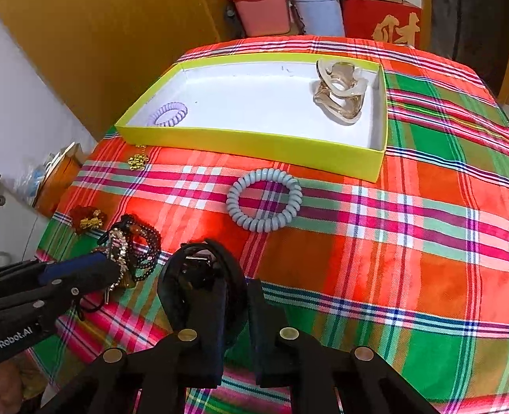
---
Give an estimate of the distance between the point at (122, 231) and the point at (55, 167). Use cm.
82.6

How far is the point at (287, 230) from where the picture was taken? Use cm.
16.3

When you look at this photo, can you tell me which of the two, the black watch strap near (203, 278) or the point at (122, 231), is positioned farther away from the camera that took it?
point at (122, 231)

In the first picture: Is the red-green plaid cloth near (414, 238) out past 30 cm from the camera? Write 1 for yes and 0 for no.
0

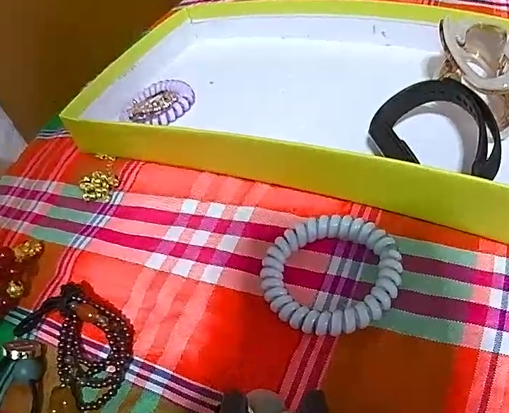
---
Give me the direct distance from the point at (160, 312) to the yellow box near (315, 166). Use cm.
9.0

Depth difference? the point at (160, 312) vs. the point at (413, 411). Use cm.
5.5

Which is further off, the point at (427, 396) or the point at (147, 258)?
point at (147, 258)

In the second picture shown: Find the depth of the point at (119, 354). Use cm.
16.7

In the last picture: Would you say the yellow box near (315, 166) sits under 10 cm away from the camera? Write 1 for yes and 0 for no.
0

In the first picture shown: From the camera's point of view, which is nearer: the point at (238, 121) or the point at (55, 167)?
point at (238, 121)

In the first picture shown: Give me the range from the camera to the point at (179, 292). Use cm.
12.8

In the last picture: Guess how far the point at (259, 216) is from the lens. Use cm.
20.1

